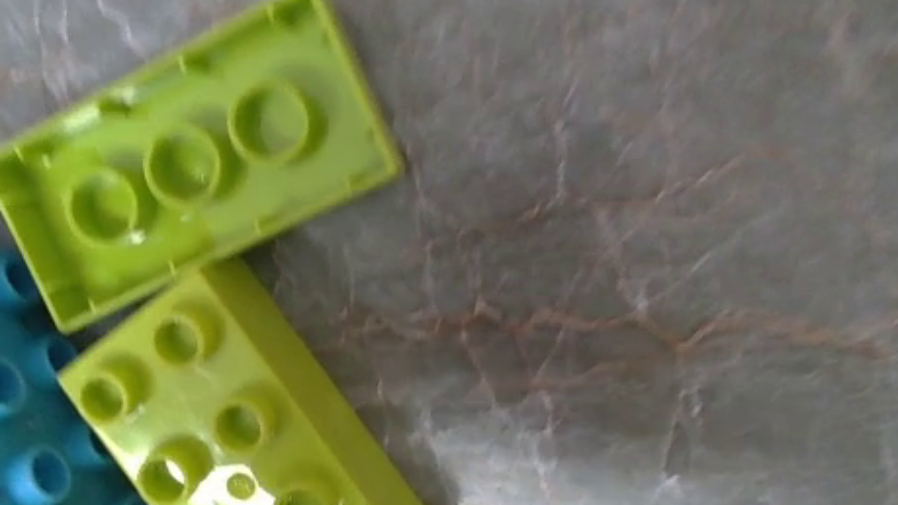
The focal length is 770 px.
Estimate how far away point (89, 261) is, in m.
0.131
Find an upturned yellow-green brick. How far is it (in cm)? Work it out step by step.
Location: (188, 153)
Edge pixels: (145, 67), (236, 251)
Apparent size = sqrt((236 - 145)^2 + (251 - 67)^2) = 205 px
True size: about 3.2 cm
Depth = focal length * true size / apparent size = 770 * 3.2 / 205 = 12.0 cm
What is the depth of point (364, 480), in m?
0.123
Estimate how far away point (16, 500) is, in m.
0.119
